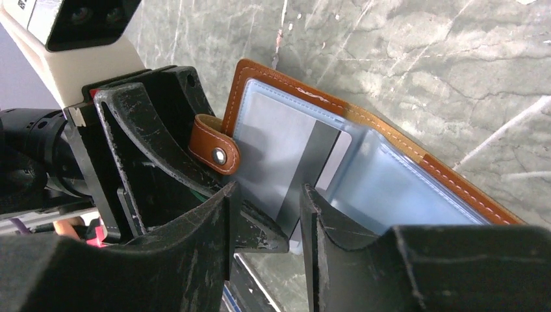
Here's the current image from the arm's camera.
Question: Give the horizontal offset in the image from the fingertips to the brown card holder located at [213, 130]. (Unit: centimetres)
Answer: left: 3.0 centimetres

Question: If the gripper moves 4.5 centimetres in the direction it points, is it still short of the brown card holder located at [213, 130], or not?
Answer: no

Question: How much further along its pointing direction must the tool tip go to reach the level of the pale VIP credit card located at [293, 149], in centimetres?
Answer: 1.3 centimetres

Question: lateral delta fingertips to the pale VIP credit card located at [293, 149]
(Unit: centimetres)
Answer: right: 1.2 centimetres

